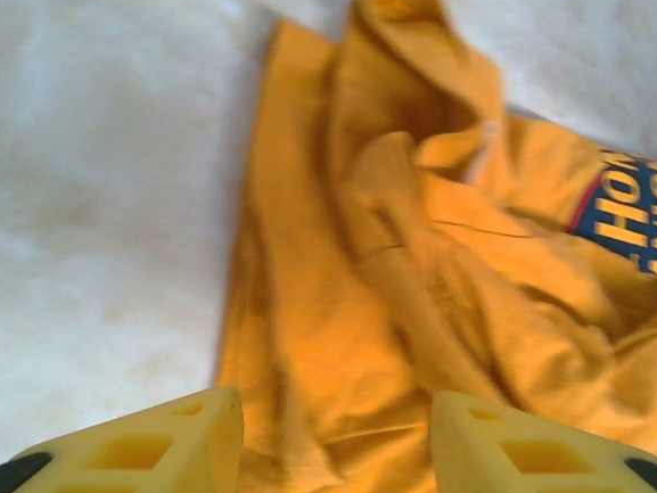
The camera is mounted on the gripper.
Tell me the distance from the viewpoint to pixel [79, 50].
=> Around 16.0 cm.
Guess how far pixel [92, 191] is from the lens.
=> Somewhere near 15.9 cm.
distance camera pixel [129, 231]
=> The depth is 16.4 cm.
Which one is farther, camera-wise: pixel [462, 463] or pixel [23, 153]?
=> Pixel [23, 153] is deeper.
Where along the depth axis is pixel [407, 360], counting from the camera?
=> Close to 19.0 cm.
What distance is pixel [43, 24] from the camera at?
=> Looks like 15.6 cm.
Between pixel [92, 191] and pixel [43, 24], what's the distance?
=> They're about 6.0 cm apart.
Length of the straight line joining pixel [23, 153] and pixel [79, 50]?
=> Looks like 4.2 cm.
